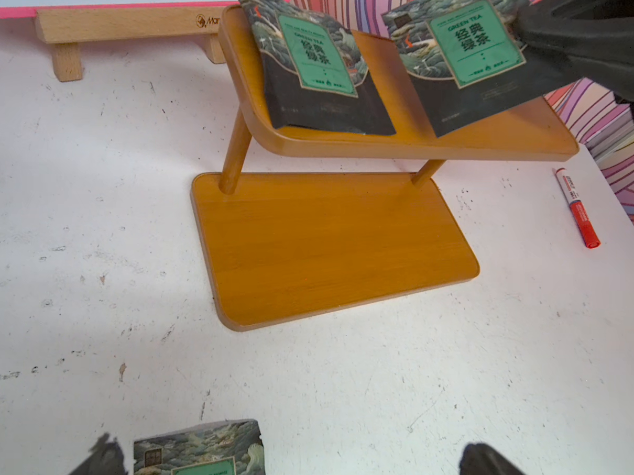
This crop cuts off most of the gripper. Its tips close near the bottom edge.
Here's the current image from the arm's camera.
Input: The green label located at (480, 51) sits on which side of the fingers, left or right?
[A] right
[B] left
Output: A
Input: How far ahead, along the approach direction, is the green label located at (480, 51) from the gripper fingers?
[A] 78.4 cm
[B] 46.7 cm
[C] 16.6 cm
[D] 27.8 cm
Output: C
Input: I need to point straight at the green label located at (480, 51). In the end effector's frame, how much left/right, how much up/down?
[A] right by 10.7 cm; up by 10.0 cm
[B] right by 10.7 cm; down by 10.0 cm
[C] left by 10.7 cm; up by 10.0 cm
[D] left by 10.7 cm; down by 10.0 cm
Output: A
